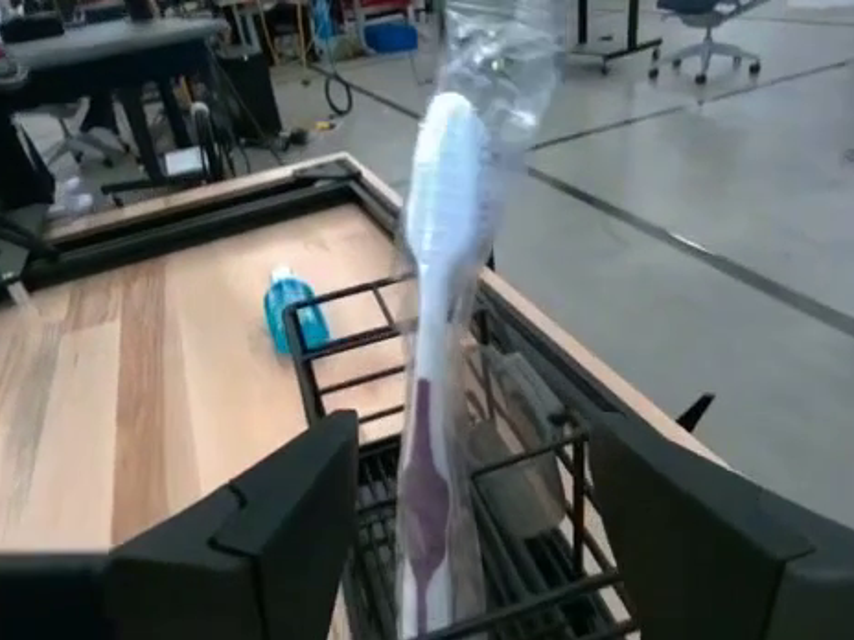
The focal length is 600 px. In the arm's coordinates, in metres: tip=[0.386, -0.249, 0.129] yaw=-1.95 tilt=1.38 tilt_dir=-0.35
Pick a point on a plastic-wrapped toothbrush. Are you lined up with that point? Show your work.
Plastic-wrapped toothbrush: at (437, 331)
Going straight down, the gripper lands at: (493, 617)
Offset right in the picture ~ -0.006 m
Offset up in the picture ~ 0.017 m
Picture right, in the arm's axes = (cos(yaw), sin(yaw)) = (cos(-1.95), sin(-1.95)) = (-0.370, -0.929)
Picture up, in the arm's axes = (-sin(yaw), cos(yaw)) = (0.929, -0.370)
Move = offset right * picture right + offset up * picture up = -0.006 * (-0.370, -0.929) + 0.017 * (0.929, -0.370) = (0.018, -0.001) m
New position = tip + move = (0.386, -0.249) + (0.018, -0.001) = (0.404, -0.250) m
Length of the move = sqrt(0.018**2 + (-0.001)**2) = 0.018 m
Lined up (within 0.02 m)? 0.018 < 0.02, so yes
